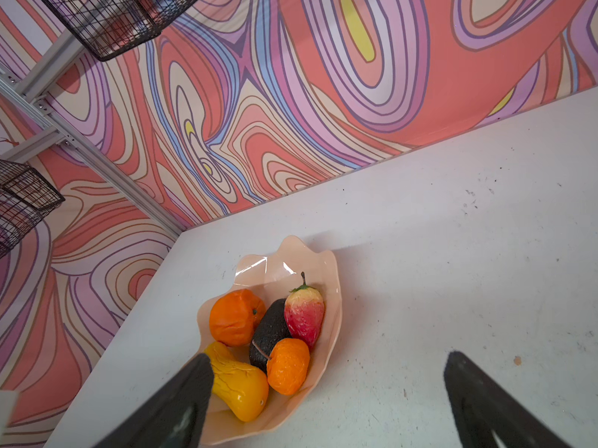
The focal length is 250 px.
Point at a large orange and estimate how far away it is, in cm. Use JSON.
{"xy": [238, 308], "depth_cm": 34.6}
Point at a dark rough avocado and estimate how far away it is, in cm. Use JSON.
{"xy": [273, 330], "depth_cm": 33.1}
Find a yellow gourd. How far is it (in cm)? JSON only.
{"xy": [240, 386], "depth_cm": 27.0}
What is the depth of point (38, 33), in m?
0.518
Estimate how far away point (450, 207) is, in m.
0.384
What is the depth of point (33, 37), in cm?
52.6
